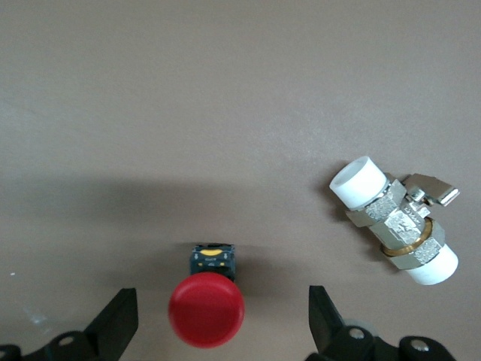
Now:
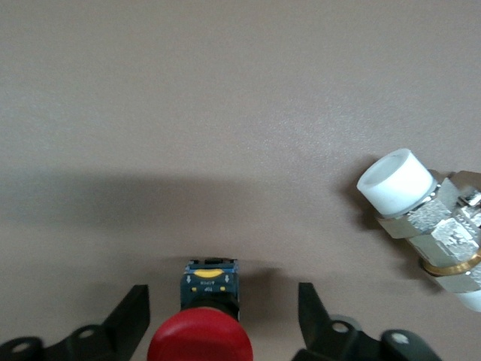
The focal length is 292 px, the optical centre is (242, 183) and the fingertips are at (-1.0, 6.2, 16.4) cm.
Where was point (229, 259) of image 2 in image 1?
[227, 244]
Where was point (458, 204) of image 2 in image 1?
[406, 200]
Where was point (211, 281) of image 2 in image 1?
[213, 258]
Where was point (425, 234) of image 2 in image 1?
[379, 223]
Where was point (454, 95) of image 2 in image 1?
[410, 112]
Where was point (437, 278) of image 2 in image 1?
[391, 258]
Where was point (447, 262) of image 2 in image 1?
[398, 245]
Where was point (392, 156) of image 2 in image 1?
[357, 162]
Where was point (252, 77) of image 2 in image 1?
[246, 96]
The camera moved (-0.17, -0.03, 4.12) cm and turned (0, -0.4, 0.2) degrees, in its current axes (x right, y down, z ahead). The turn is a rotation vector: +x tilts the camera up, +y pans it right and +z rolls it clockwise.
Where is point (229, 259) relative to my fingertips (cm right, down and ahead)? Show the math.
In image 1: (227, 244)
Lens distortion: small
Corrected for the turn = (227, 244) rotated by (0, 0.4, -0.2) degrees = (229, 244)
Shift in y = 244 - 259 = -15 px
Pixels from centre = 244 - 183 = 61 px
Depth = (focal length * move down - pixels from centre * move ahead) / shift = (292 * (-0.03) - 61 * 4.12) / (-15) = (-8.76 - 251.32) / (-15) = -260.08 / (-15) = 17.3 cm
Right of the camera = (x - centre x) * depth / focal length = (229 - 242) * 17.3 / 292 = -0.8 cm
Down from the camera = (y - centre y) * depth / focal length = (259 - 183) * 17.3 / 292 = 4.5 cm
From the fingertips = (right, down, depth) - fingertips = (-0.8, 4.5, 17.3) - (-1.0, 6.2, 16.4) = (0.2, -1.7, 0.9) cm
Between the fingers? maybe
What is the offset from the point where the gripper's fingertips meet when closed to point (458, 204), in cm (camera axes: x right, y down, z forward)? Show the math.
In image 1: (406, 200)
Lens distortion: small
Corrected for the turn = (406, 200) rotated by (0, 0.4, -0.2) degrees = (409, 199)
Shift in x = 409 - 458 = -49 px
Pixels from centre = 409 - 242 = 167 px
Depth = (focal length * move right - pixels from centre * move ahead) / shift = (292 * (-0.17) - 167 * 4.12) / (-49) = (-49.64 - 688.04) / (-49) = -737.68 / (-49) = 15.1 cm
Right of the camera = (x - centre x) * depth / focal length = (458 - 242) * 15.1 / 292 = 11.2 cm
Down from the camera = (y - centre y) * depth / focal length = (204 - 183) * 15.1 / 292 = 1.1 cm
From the fingertips = (right, down, depth) - fingertips = (11.2, 1.1, 15.1) - (-1.0, 6.2, 16.4) = (12.2, -5.1, -1.3) cm
Between the fingers? no
